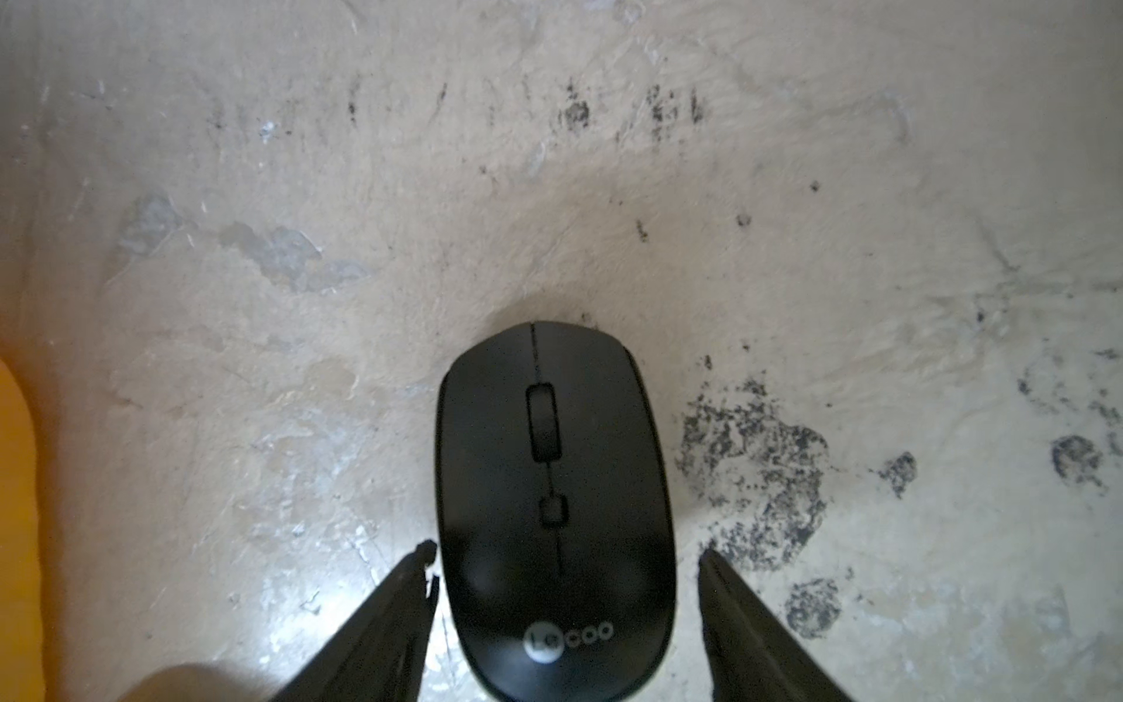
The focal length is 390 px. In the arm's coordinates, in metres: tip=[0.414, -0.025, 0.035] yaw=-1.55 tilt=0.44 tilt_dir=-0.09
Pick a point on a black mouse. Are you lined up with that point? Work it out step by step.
Black mouse: pixel (551, 478)
Spot straight below the gripper: (560, 574)
Offset right in the picture ≈ -0.003 m
Offset up in the picture ≈ 0.023 m
Picture right, in the arm's axes = (cos(yaw), sin(yaw)) = (cos(-1.55), sin(-1.55)) = (0.021, -1.000)
Picture up, in the arm's axes = (-sin(yaw), cos(yaw)) = (1.000, 0.021)
Move = offset right × picture right + offset up × picture up = -0.003 × (0.021, -1.000) + 0.023 × (1.000, 0.021) = (0.023, 0.003) m
Target = tip + move = (0.414, -0.025) + (0.023, 0.003) = (0.437, -0.022) m
Length of the move = √(0.023² + 0.003²) = 0.023 m
Lined up (within 0.02 m)? 0.023 ≥ 0.02, so no
